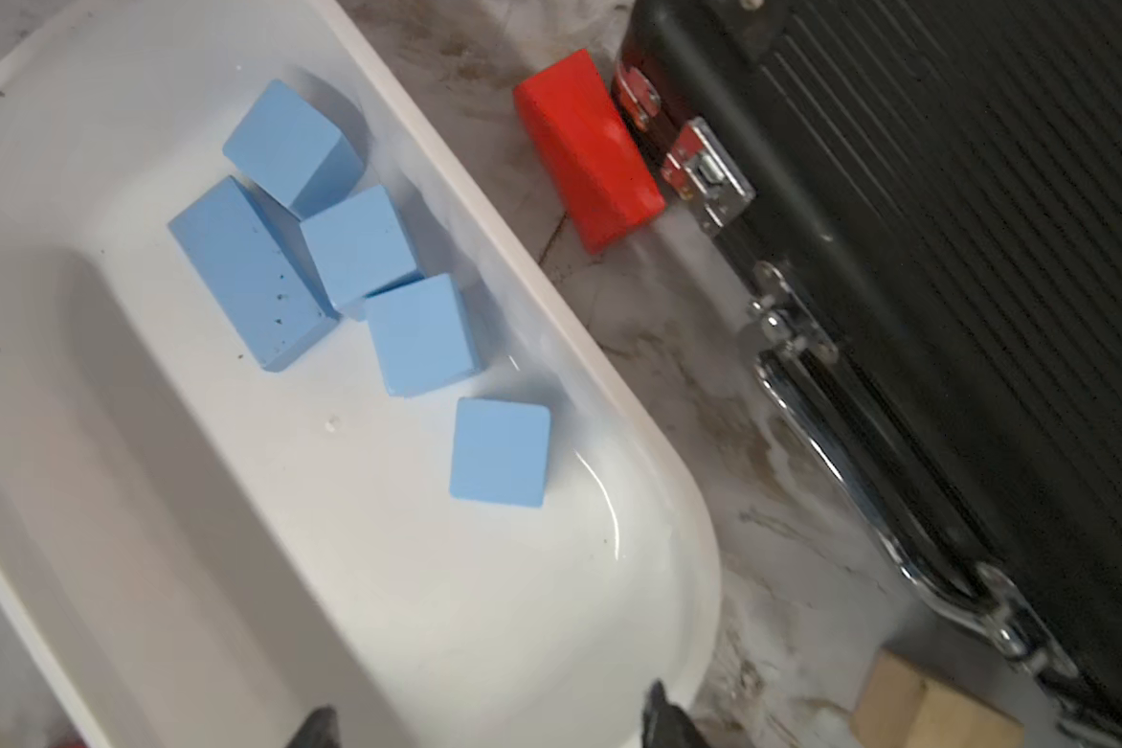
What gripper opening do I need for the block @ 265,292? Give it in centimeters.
3.0 centimeters
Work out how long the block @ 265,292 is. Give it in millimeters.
63 millimeters
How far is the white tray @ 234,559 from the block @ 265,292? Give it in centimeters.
8.9 centimeters
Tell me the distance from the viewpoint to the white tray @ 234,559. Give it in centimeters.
22.9 centimeters
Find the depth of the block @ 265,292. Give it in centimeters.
22.4 centimeters
